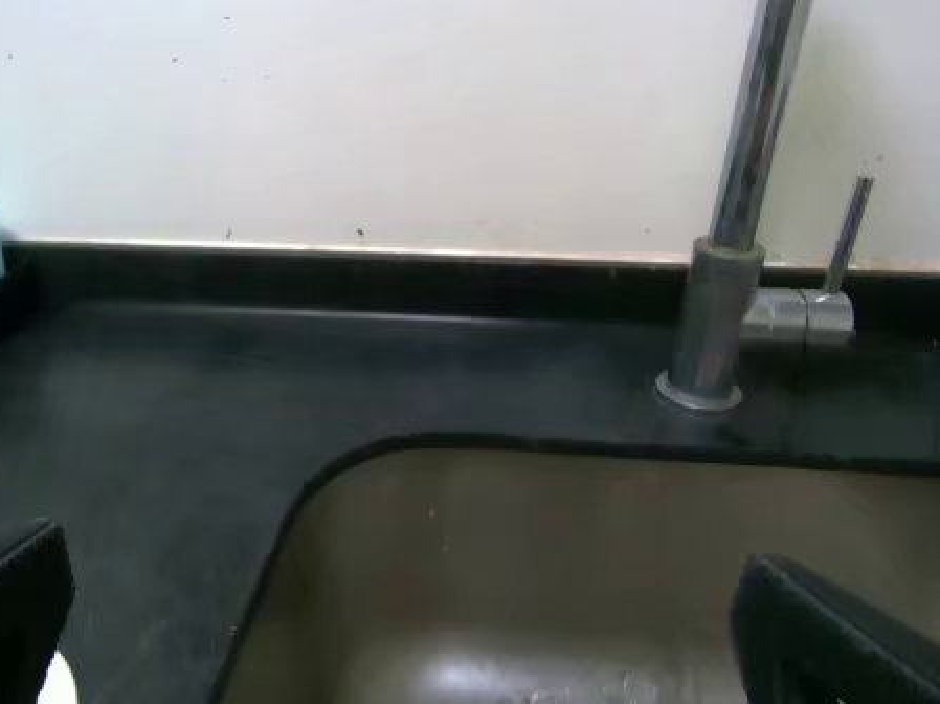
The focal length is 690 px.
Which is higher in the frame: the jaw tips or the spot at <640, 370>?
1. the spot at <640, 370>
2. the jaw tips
1.
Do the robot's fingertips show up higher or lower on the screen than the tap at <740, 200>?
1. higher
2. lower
2.
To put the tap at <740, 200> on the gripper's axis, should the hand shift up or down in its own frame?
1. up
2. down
2.
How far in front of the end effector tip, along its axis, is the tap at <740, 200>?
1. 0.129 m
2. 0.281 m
2.
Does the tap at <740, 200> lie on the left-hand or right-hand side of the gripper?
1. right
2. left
1.
